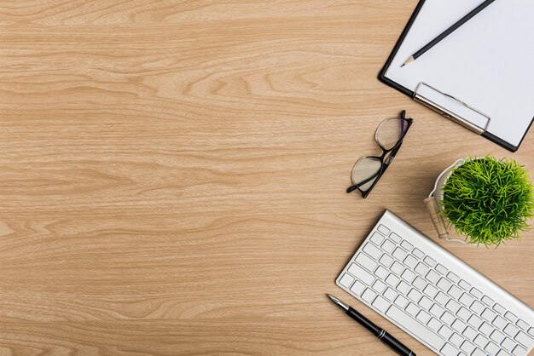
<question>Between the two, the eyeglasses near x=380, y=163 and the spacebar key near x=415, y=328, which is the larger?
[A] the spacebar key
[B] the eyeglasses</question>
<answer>B</answer>
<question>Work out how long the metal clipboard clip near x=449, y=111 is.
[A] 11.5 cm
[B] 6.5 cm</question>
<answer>A</answer>
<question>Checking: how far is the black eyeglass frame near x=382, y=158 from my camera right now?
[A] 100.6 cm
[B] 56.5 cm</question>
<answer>A</answer>
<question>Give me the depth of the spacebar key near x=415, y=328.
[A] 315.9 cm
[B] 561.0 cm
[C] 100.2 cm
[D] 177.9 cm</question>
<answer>C</answer>
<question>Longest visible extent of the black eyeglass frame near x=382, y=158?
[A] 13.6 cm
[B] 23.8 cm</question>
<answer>A</answer>
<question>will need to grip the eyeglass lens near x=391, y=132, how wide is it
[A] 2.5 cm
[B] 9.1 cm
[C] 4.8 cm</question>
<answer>C</answer>
